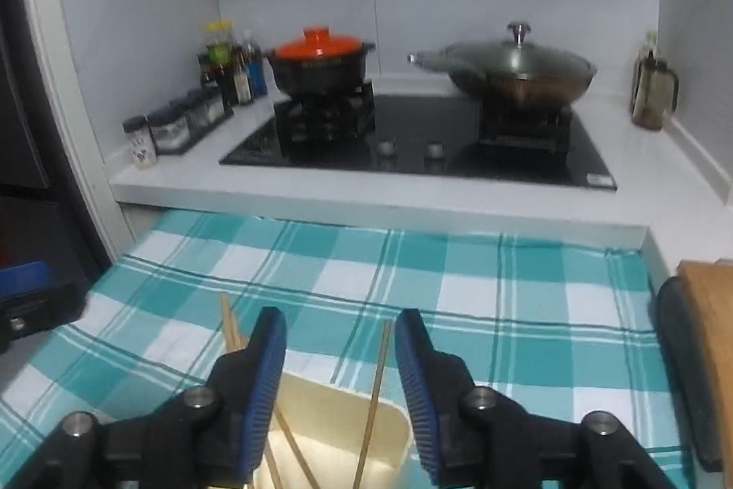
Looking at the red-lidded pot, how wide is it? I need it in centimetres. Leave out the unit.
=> 20
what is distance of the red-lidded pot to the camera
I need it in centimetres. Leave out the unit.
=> 78
